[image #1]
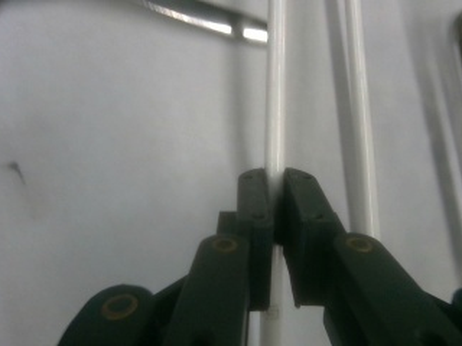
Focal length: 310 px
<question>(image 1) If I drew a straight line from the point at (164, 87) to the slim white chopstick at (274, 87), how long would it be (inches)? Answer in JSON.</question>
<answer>{"estimate_in": 1.8}</answer>
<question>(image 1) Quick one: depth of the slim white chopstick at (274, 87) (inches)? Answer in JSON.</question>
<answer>{"estimate_in": 5.1}</answer>
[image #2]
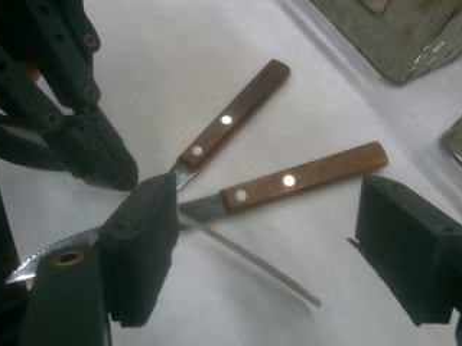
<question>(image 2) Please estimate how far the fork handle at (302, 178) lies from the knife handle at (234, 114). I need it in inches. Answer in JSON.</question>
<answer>{"estimate_in": 2.2}</answer>
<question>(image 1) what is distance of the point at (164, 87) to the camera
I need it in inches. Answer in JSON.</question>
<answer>{"estimate_in": 5.0}</answer>
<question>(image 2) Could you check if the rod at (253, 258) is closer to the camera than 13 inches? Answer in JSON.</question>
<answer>{"estimate": true}</answer>
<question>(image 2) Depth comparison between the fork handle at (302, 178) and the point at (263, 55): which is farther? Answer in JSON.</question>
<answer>{"estimate": "point at (263, 55)"}</answer>
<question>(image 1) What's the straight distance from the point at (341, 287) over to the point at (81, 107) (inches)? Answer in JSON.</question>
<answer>{"estimate_in": 4.4}</answer>
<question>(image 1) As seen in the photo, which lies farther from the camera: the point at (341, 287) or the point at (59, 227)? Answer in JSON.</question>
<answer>{"estimate": "point at (59, 227)"}</answer>
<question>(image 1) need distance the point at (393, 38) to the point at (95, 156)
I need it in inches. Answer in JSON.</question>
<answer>{"estimate_in": 5.4}</answer>
